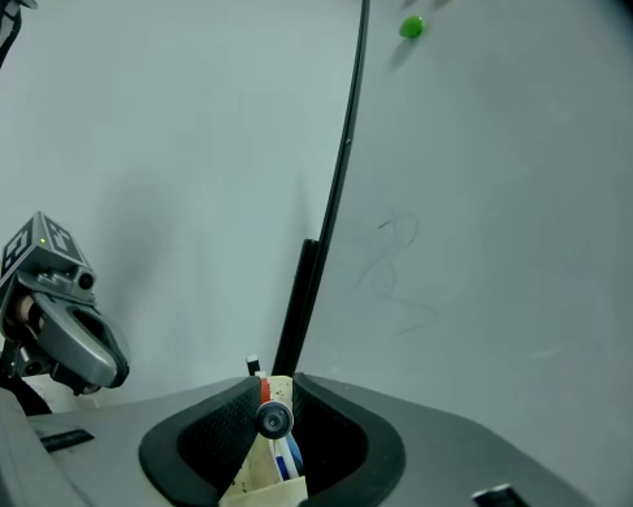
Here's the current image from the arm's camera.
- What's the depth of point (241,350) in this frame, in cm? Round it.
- 63 cm
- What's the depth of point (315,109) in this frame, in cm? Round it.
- 66 cm
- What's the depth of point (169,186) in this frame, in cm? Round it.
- 47 cm
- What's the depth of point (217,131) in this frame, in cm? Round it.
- 52 cm
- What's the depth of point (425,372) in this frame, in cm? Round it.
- 10 cm
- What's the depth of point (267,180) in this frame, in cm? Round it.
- 61 cm
